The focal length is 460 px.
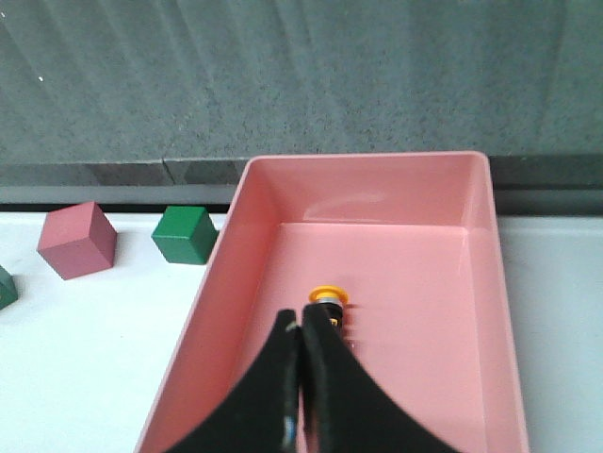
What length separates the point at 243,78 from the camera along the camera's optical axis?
21.52 inches

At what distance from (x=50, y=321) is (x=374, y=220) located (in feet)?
1.26

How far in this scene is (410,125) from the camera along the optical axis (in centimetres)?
50.7

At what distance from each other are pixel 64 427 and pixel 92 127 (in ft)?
1.23

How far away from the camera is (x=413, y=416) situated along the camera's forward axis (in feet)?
1.23

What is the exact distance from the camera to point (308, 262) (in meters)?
0.51

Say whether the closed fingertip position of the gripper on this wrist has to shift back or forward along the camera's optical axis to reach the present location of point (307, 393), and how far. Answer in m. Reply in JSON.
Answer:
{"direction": "back", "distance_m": 0.025}

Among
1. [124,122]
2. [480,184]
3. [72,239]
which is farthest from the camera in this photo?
[124,122]

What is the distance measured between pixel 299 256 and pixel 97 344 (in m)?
0.23

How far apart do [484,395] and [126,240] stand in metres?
0.45

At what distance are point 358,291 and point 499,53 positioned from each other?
0.915 ft

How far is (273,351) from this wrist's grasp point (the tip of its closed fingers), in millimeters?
28

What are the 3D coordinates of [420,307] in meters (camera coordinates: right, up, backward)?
(0.111, -0.087, -0.444)

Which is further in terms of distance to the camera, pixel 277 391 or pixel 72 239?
pixel 72 239

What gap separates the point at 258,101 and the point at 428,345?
33.5 cm

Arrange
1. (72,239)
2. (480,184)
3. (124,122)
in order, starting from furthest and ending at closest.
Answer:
(124,122) > (72,239) > (480,184)

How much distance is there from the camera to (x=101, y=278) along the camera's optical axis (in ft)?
1.82

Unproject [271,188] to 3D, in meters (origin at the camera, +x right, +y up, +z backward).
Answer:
(-0.037, 0.032, -0.515)

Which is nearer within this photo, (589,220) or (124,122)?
(589,220)

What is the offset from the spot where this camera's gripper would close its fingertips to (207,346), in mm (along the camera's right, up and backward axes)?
(-82, -76, -268)

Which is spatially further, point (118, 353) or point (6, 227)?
point (6, 227)

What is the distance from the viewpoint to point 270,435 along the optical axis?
0.210 ft

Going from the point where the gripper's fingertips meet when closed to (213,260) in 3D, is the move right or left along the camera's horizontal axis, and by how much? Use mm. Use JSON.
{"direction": "left", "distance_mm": 80}

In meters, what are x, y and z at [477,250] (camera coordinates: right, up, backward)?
(0.158, -0.031, -0.426)

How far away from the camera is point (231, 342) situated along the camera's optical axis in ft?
1.41

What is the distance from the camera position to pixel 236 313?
1.448ft

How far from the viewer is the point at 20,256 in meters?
0.61
